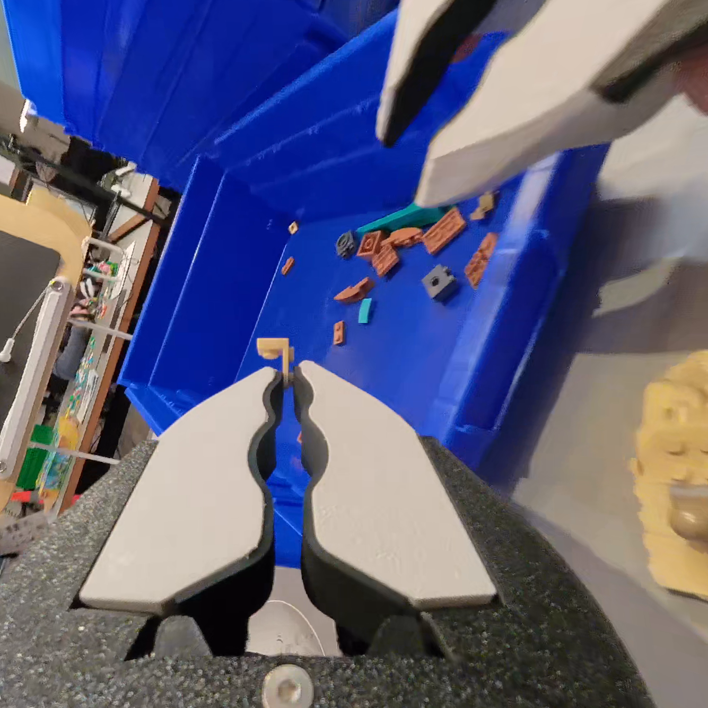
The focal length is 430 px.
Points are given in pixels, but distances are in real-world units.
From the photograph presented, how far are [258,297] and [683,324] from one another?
316 mm

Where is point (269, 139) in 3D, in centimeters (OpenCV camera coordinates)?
(-6.2, -14.2, 30.4)

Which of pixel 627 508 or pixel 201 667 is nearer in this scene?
pixel 201 667

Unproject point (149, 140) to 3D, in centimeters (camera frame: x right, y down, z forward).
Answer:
(-19.0, -19.1, 39.2)

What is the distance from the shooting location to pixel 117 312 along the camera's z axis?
1.549 metres

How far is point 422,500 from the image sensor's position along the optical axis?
0.080 meters

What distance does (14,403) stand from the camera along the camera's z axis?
37.7 cm

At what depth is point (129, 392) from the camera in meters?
0.311

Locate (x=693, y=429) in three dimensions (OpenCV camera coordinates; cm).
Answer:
(9.7, 2.4, 14.0)

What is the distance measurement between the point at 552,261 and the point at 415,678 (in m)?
0.163

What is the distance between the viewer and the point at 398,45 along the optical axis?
0.139 m

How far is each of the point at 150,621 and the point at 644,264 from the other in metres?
0.211

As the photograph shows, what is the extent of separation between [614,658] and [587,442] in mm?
135

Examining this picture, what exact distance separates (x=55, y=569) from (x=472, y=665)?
63mm

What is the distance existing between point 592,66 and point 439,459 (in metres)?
0.087

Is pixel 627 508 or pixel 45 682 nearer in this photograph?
pixel 45 682

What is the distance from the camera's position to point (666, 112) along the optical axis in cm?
21.2

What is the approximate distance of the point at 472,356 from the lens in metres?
0.170

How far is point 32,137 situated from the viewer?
342.9 cm

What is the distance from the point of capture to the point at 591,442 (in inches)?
7.10
